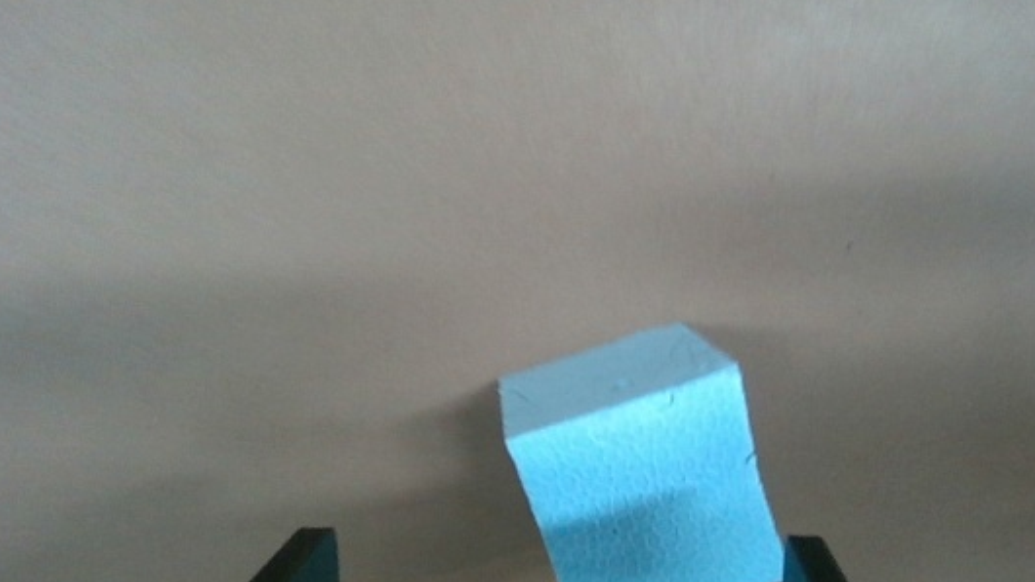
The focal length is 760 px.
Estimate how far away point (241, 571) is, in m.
0.225
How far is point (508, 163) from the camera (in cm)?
22.0
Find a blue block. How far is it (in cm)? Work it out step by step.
Position in the image: (627, 432)
Opposite edges: (535, 517), (752, 445)
Apparent size = √((752 − 535)² + (517 − 445)²) = 229 px
True size ≈ 5.4 cm
Depth = focal length × true size / apparent size = 760 × 5.4 / 229 = 17.9 cm
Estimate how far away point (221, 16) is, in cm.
20.3
